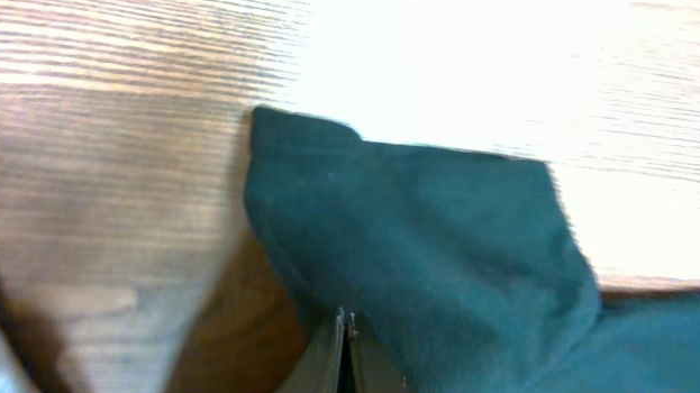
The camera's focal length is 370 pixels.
At what distance from the camera does the surface at (x=682, y=241) appear? [centimetres] Return JSON. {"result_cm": 22.6}
From the camera's viewpoint, is the surface at (x=678, y=188) closer in than the surface at (x=242, y=144)? Return JSON. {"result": false}
Camera-to-surface at (x=332, y=216) range? [centimetres] Return JSON. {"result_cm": 18.1}
